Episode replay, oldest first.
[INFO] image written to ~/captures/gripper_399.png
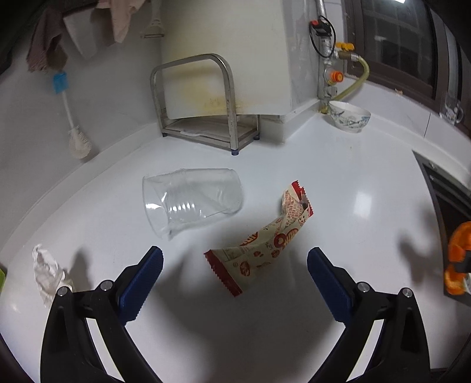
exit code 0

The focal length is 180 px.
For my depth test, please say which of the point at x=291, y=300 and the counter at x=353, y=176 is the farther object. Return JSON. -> {"value": "counter at x=353, y=176"}
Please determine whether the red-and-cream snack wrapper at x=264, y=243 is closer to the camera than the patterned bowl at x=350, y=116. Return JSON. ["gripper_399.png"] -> {"value": true}
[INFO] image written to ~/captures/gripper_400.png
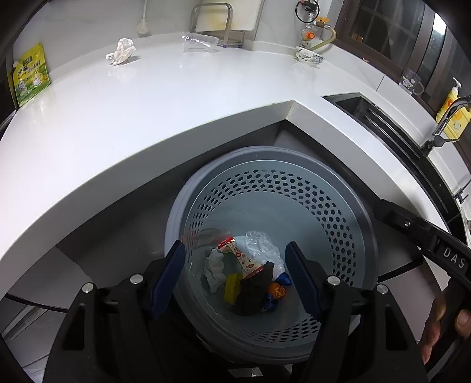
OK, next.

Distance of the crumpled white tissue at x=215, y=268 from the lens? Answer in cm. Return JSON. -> {"value_cm": 37}
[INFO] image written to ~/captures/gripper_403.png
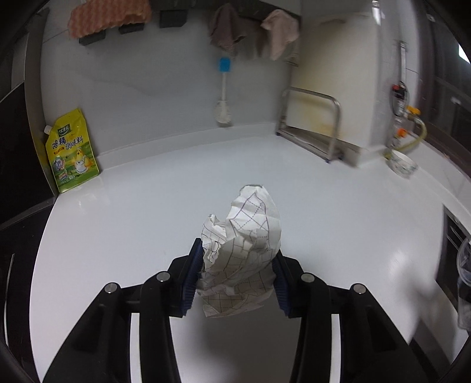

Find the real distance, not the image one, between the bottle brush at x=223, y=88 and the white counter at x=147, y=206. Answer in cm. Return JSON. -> {"value_cm": 35}
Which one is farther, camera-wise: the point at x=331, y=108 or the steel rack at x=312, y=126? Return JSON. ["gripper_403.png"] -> {"value": "steel rack at x=312, y=126"}
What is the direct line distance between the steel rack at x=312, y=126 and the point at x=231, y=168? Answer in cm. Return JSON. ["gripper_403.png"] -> {"value_cm": 26}
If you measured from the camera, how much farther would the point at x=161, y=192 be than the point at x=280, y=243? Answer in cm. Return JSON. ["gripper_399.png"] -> {"value_cm": 2}
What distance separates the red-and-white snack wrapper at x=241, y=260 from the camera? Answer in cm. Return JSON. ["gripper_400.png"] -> {"value_cm": 36}
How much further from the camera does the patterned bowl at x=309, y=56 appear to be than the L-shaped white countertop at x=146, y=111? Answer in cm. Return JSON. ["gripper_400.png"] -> {"value_cm": 31}
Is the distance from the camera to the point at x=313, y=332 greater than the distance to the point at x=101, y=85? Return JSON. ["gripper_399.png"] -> {"value": false}
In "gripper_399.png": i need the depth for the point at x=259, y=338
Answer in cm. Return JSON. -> {"value_cm": 10}
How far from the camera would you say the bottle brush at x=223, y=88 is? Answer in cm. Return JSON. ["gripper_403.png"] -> {"value_cm": 41}
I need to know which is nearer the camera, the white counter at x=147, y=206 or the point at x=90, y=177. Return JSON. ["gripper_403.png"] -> {"value": "white counter at x=147, y=206"}
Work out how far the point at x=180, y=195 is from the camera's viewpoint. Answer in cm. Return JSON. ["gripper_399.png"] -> {"value_cm": 17}
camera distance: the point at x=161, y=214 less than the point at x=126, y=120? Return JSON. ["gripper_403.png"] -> {"value": true}
